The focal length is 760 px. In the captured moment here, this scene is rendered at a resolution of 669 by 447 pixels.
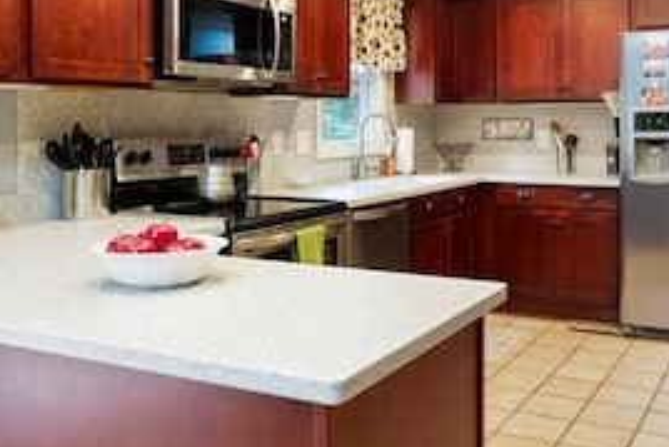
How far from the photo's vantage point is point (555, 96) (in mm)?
5015

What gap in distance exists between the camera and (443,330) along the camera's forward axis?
1398 millimetres

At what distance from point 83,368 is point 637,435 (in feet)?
8.09

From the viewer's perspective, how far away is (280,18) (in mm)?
3319

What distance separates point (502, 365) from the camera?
4059 mm

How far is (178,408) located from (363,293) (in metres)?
0.49

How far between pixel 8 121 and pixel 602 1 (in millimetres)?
3647

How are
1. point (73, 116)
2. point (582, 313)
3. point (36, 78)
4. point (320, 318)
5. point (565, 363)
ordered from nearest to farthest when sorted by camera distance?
point (320, 318) < point (36, 78) < point (73, 116) < point (565, 363) < point (582, 313)

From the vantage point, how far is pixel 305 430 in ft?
3.91

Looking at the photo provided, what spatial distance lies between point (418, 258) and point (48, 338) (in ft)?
10.1

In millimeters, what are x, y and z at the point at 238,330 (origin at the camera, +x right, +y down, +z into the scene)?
(-158, 182, 1382)

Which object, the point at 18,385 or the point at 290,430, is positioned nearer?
the point at 290,430

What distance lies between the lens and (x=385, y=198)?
3850 mm

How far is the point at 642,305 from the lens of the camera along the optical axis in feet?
14.6

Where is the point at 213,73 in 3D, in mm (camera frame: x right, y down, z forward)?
(-461, -599, 3024)

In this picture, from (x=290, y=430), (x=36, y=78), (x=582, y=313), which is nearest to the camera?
(x=290, y=430)

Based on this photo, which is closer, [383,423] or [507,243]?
[383,423]

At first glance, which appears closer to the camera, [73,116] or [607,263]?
[73,116]

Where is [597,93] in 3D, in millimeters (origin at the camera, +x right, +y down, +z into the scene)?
(1783, -875, 4839)

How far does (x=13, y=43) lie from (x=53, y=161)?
0.63 meters

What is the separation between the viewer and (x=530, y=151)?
5515 millimetres

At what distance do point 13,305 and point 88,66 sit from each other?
4.16ft

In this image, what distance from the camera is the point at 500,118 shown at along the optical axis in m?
5.60
